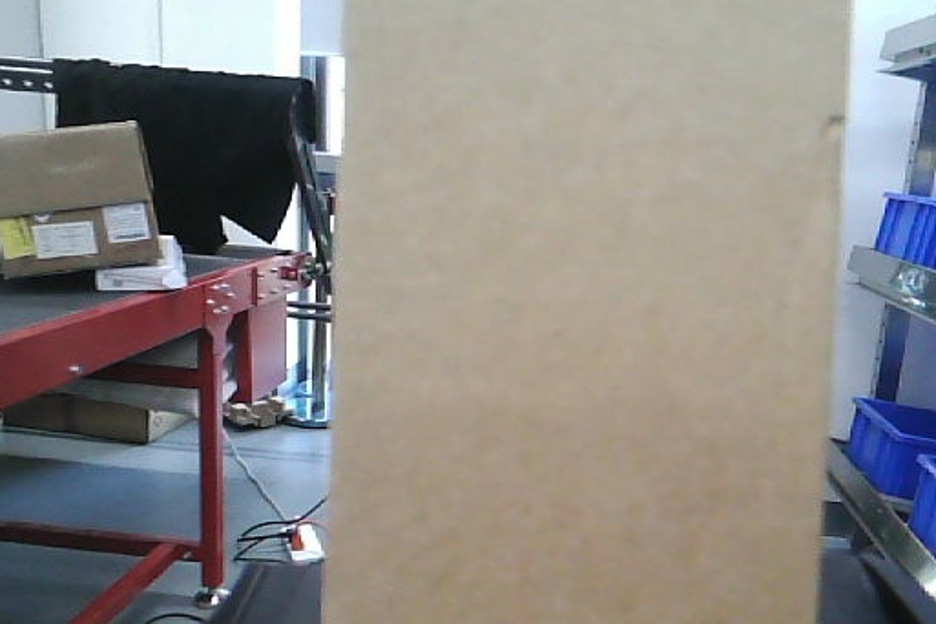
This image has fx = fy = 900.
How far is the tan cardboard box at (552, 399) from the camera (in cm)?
8.1
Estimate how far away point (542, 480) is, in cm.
8.0
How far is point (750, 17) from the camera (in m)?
0.08
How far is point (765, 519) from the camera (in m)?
0.08
